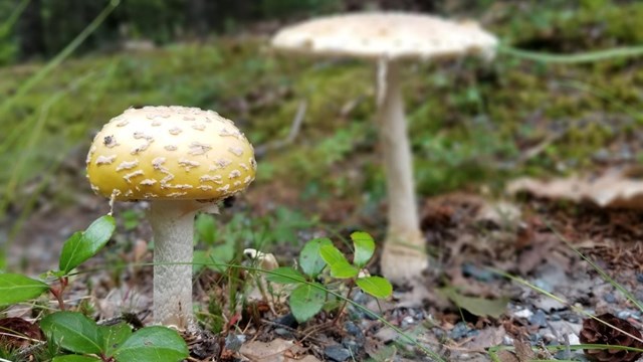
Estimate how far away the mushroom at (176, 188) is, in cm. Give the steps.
Edge pixels: (176, 105), (177, 329)
Real size ≈ 8.5 cm
Size in the image = √((177 − 176)² + (329 − 105)²) = 224 px
Focal length ≈ 520 px
Distance from the camera = focal length × real size / size in the image = 520 × 8.5 / 224 = 19.7 cm
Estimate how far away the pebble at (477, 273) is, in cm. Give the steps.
Edge pixels: (462, 266), (495, 279)
Real size ≈ 2.4 cm
Size in the image = √((495 − 462)² + (279 − 266)²) = 35 px
Distance from the camera = focal length × real size / size in the image = 520 × 2.4 / 35 = 35.7 cm
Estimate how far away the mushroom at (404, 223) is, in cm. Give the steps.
Edge pixels: (393, 11), (395, 282)
Real size ≈ 20.8 cm
Size in the image = √((395 − 393)² + (282 − 11)²) = 271 px
Distance from the camera = focal length × real size / size in the image = 520 × 20.8 / 271 = 39.9 cm
